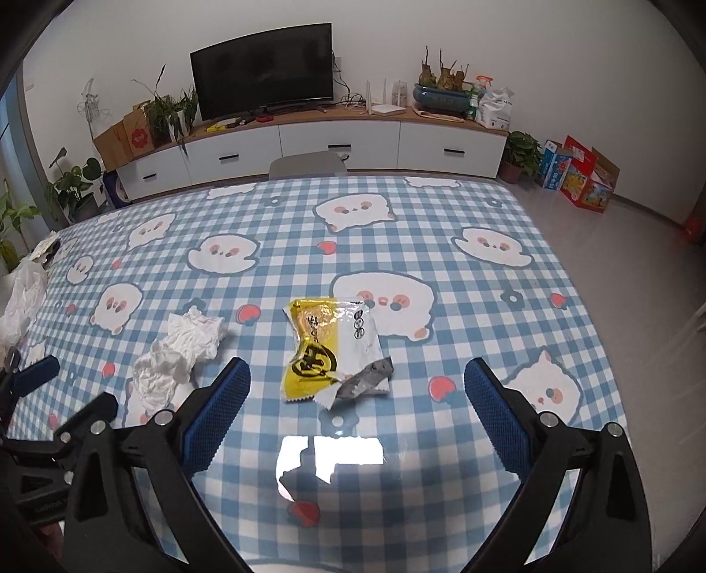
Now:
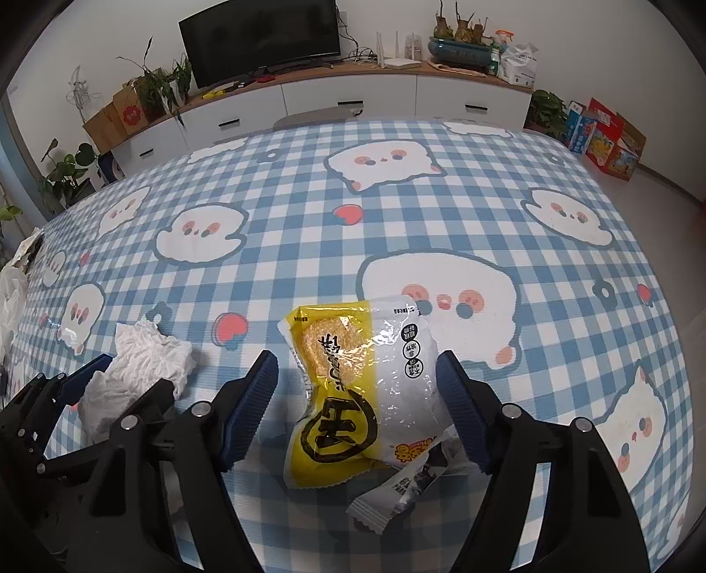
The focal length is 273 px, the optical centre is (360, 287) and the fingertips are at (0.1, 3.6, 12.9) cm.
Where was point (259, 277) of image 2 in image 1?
[268, 284]
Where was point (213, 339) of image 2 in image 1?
[236, 320]
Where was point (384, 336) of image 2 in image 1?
[344, 316]
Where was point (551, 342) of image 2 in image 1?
[458, 327]
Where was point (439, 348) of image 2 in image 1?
[376, 325]
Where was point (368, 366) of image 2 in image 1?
[333, 332]
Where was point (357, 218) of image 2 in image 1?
[332, 250]
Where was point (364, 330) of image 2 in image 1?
[332, 313]
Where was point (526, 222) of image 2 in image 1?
[451, 252]
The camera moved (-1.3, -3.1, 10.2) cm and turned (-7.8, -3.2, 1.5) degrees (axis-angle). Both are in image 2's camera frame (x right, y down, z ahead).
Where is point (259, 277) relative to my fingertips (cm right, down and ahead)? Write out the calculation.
In image 1: (268, 284)
Lens distortion: small
With the camera's turn undone = (268, 284) rotated by (7.8, 3.2, -1.5) degrees = (283, 249)
Shift in y = 249 − 277 = -28 px
Pixels from centre = 249 − 287 = -38 px
Depth = (focal length × move down − pixels from centre × move ahead) ÷ shift = (273 × (-3.1) − (-38) × 10.2) ÷ (-28) = (-846.3 − (-387.6)) ÷ (-28) = -458.7 ÷ (-28) = 16.4 cm
Right of the camera ≈ -6.3 cm
Down from the camera ≈ -0.6 cm
Offset = (right, down, depth) − fingertips = (-6.3, -0.6, 16.4) − (0.1, 3.6, 12.9) = (-6.4, -4.2, 3.5) cm
Between the fingers? no
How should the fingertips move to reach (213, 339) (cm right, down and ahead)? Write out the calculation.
In image 1: (236, 320)
Lens distortion: significant, but it mostly cancels in the depth
With the camera's turn undone = (236, 320) rotated by (7.8, 3.2, -1.5) degrees = (255, 285)
Shift in y = 285 − 339 = -54 px
Pixels from centre = 285 − 287 = -2 px
Depth = (focal length × move down − pixels from centre × move ahead) ÷ shift = (273 × (-3.1) − (-2) × 10.2) ÷ (-54) = (-846.3 − (-20.4)) ÷ (-54) = -825.9 ÷ (-54) = 15.3 cm
Right of the camera ≈ -9.3 cm
Down from the camera ≈ 3.3 cm
Offset = (right, down, depth) − fingertips = (-9.3, 3.3, 15.3) − (0.1, 3.6, 12.9) = (-9.4, -0.3, 2.4) cm
Between the fingers? no
